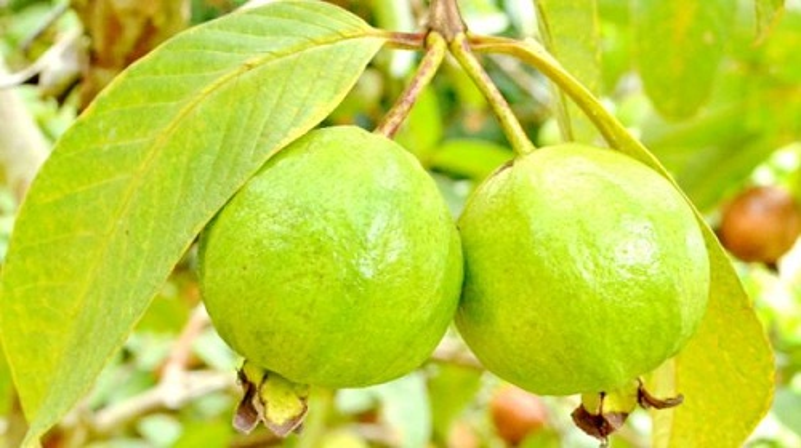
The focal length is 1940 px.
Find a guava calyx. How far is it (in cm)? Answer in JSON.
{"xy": [269, 402], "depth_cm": 47.4}
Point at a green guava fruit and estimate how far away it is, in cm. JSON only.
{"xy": [334, 261], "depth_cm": 44.9}
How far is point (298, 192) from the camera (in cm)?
45.6
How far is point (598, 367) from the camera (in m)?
0.464
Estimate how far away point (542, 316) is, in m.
0.459
